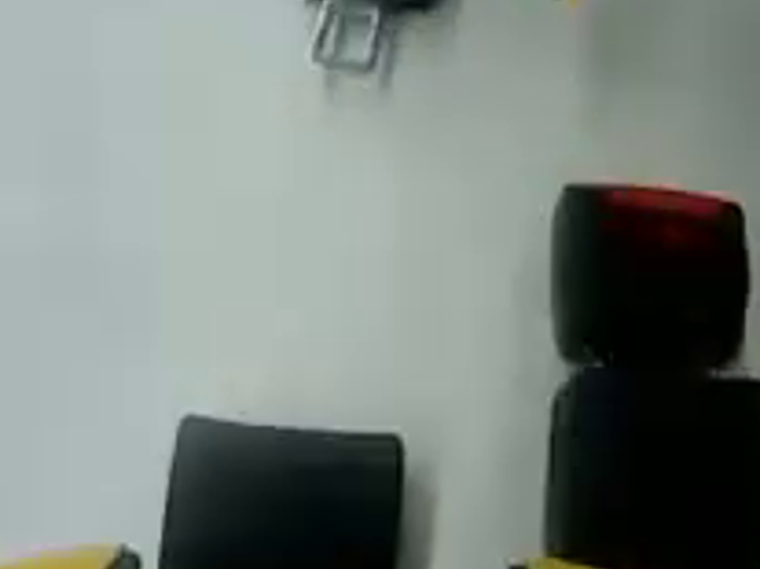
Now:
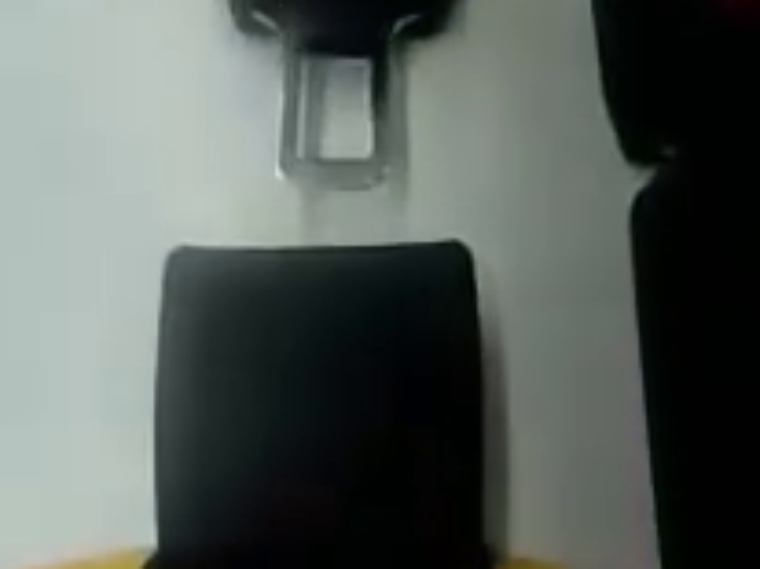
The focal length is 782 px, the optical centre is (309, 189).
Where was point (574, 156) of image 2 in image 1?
[528, 349]
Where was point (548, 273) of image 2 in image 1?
[491, 442]
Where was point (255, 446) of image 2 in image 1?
[240, 552]
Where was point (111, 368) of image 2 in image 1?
[145, 477]
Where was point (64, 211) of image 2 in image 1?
[120, 349]
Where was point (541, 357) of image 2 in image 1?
[474, 508]
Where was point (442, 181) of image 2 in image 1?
[417, 361]
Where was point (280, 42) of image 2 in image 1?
moved
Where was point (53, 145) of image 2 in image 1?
[116, 294]
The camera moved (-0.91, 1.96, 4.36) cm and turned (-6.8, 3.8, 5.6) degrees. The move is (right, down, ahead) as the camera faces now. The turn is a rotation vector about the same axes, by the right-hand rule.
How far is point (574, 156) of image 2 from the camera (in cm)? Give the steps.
In image 1: (528, 349)
Lens distortion: too large to triangulate
Estimated depth ≈ 15.6 cm
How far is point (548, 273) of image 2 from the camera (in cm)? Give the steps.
In image 1: (491, 442)
Lens distortion: too large to triangulate
Estimated depth ≈ 14.4 cm
